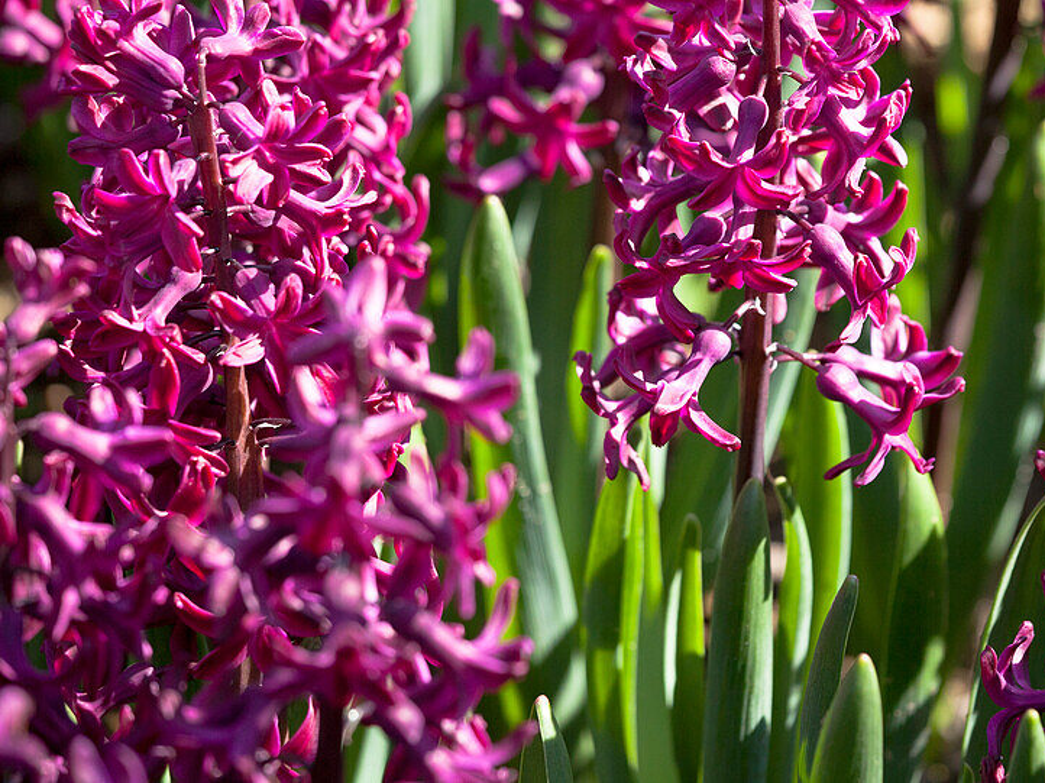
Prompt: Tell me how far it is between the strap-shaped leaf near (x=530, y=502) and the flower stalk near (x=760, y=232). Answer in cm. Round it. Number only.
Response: 12

